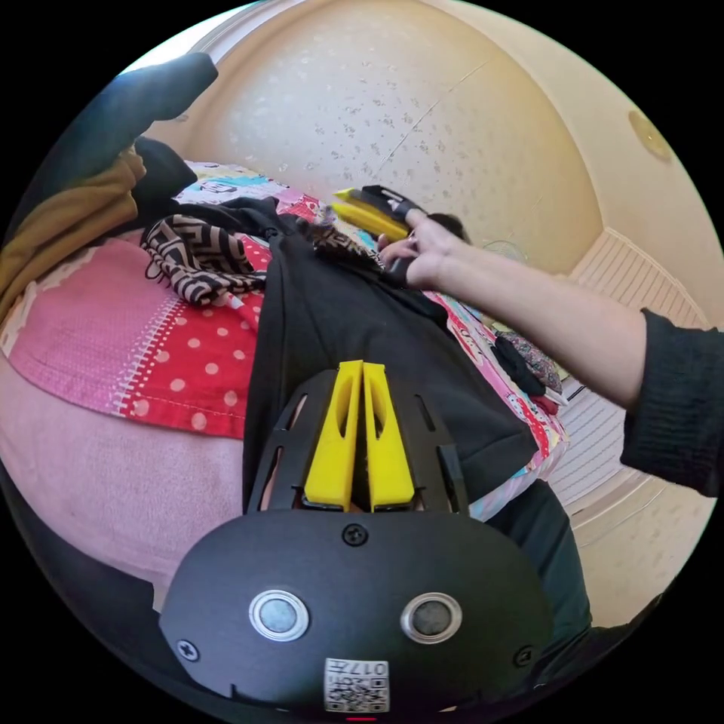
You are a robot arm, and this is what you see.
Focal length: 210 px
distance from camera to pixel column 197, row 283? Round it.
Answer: About 0.12 m
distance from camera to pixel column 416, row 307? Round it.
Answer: About 0.38 m
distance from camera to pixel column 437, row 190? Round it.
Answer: About 1.24 m
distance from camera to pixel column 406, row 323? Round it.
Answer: About 0.32 m
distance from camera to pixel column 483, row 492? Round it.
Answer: About 0.19 m
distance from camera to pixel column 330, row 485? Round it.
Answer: About 0.06 m
